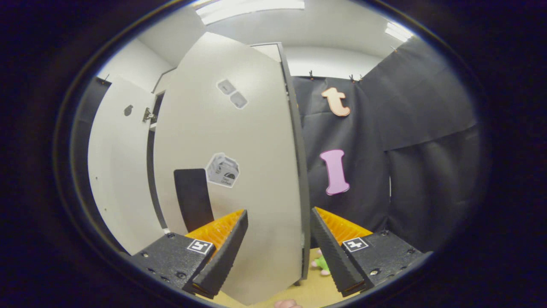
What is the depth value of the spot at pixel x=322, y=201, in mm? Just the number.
742
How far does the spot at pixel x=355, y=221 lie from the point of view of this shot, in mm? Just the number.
719
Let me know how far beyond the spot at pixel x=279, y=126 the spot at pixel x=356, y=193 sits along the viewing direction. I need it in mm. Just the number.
469
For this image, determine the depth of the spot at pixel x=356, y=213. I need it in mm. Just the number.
723
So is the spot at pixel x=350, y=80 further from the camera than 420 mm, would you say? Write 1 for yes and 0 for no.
1
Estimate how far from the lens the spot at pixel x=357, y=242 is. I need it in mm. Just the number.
61
